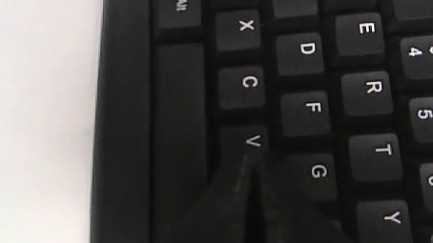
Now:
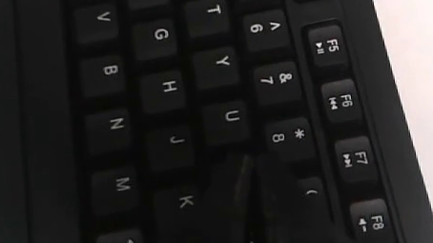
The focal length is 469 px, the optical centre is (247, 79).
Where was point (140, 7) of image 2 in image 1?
[296, 134]
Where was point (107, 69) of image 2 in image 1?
hidden
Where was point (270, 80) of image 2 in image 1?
out of view
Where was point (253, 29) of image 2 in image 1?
[431, 181]
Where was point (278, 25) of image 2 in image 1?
out of view
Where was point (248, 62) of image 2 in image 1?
[422, 220]
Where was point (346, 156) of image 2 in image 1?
out of view
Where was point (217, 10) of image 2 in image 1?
[388, 150]
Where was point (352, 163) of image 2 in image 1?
out of view
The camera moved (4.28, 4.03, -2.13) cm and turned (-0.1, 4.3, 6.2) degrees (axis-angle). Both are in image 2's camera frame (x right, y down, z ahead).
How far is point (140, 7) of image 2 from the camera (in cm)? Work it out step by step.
In image 1: (296, 134)
Lens distortion: small
Corrected for the turn = (296, 134) rotated by (0.1, -4.3, -6.2) degrees = (266, 129)
Parallax in x = 266 - 140 = 126 px
Pixels from centre = 266 - 247 = 19 px
Depth = (focal length * move right - pixels from centre * move ahead) / parallax = (469 * 4.28 - 19 * (-2.13)) / 126 = (2007.32 - (-40.47)) / 126 = 2047.79 / 126 = 16.3 cm
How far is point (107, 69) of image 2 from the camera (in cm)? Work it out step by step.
In image 1: hidden, so can't triangulate
Depth: about 15.8 cm
